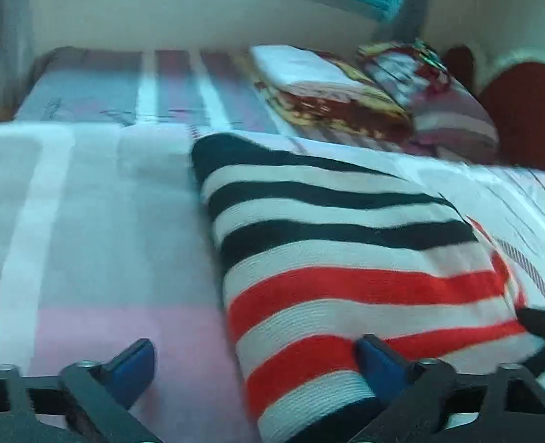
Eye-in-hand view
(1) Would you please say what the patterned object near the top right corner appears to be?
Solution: A pillow or cushion
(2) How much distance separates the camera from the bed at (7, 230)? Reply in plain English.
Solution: 18.3 cm from the camera.
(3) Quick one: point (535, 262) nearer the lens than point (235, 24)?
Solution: yes
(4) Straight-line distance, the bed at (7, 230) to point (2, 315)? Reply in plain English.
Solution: About 6.2 cm, straight-line.
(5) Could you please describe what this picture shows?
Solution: A gripper with blue fingertips reaches toward a black, white and red striped fabric item on a pale striped, bed-like surface, with folded bedding and pillows in the blurry background.
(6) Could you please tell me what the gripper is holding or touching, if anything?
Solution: A black, white and red striped fabric item
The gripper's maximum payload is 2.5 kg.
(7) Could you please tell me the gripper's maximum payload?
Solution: 2.5 kg
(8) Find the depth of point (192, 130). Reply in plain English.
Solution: About 33.3 cm from the camera.
